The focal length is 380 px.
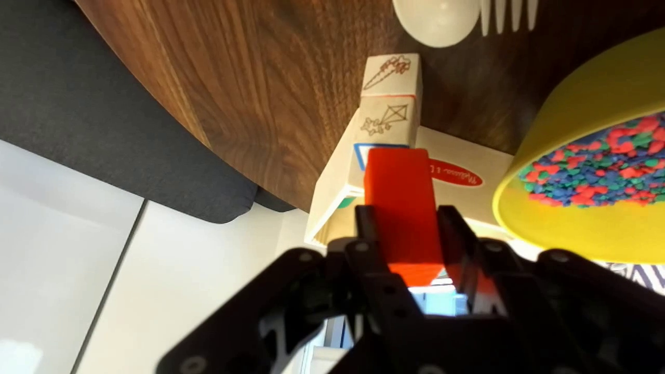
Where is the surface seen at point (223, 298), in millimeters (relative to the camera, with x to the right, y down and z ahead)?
(-453, 447, 1550)

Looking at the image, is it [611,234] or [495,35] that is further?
[611,234]

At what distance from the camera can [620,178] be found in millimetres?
237

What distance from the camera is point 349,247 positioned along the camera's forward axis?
4.98 inches

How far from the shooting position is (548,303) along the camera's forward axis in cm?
9.2

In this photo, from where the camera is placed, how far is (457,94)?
235 millimetres

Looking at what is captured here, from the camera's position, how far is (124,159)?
3.852 feet

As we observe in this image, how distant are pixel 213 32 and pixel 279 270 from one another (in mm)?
171

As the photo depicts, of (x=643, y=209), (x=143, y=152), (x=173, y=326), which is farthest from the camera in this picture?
(x=173, y=326)

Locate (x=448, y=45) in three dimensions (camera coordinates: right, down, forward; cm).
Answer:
(6.1, -7.6, 20.3)

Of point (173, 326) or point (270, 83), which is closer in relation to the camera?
point (270, 83)

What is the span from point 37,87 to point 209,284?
34.56 inches

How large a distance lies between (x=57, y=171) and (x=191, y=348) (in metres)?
1.478

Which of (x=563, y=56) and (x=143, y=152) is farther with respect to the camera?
(x=143, y=152)

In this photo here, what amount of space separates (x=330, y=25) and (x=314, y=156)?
13.9cm

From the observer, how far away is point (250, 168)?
14.69 inches

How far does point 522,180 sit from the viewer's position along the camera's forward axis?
232mm

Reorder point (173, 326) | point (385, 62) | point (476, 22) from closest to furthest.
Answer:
point (476, 22)
point (385, 62)
point (173, 326)

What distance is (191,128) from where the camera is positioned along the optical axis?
325 millimetres

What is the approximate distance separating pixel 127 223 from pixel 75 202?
0.576 feet

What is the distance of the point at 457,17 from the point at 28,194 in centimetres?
145.8

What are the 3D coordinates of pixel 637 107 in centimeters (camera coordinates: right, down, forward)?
(10.6, -2.8, 13.4)

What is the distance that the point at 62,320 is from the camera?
125.7cm
